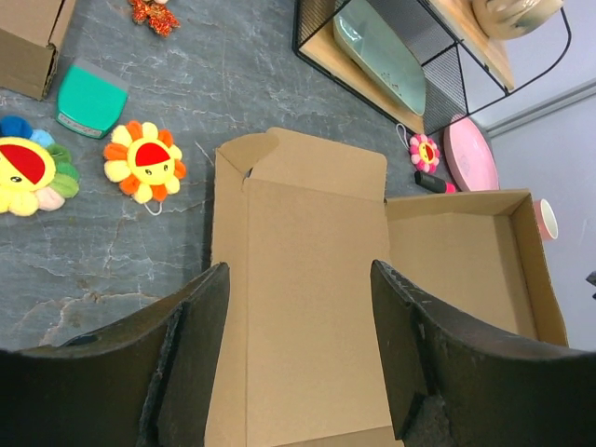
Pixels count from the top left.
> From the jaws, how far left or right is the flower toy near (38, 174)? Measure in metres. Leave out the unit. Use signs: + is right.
-0.17
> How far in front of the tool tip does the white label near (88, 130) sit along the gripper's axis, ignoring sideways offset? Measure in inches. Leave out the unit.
6
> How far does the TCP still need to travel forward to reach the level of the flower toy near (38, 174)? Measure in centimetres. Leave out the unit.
10
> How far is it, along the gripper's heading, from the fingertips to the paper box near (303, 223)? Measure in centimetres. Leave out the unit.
18
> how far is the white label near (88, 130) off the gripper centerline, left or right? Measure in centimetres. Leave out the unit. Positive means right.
-16
